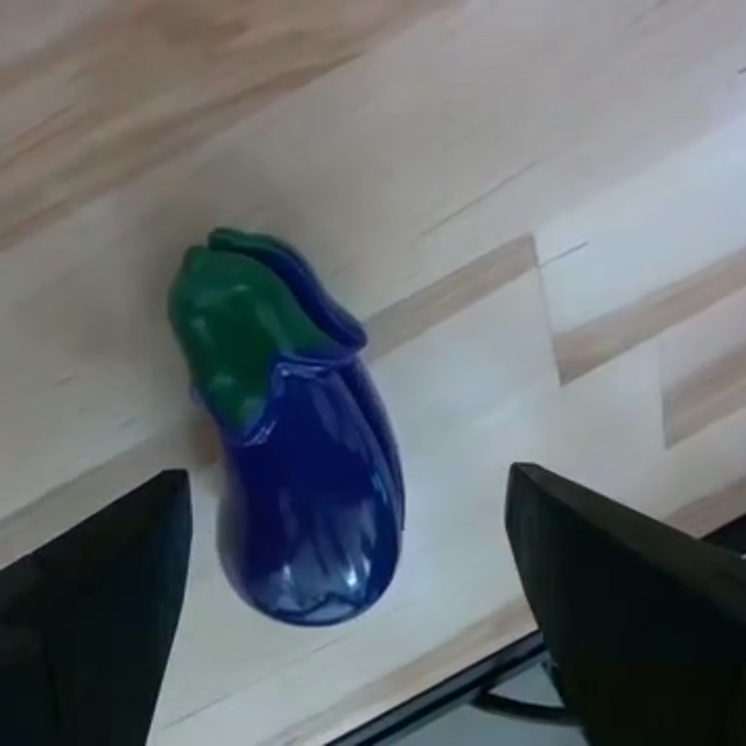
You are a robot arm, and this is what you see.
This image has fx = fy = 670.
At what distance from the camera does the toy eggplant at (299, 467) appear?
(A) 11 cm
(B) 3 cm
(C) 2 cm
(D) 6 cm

A

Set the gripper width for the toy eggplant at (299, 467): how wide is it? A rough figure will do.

3 cm

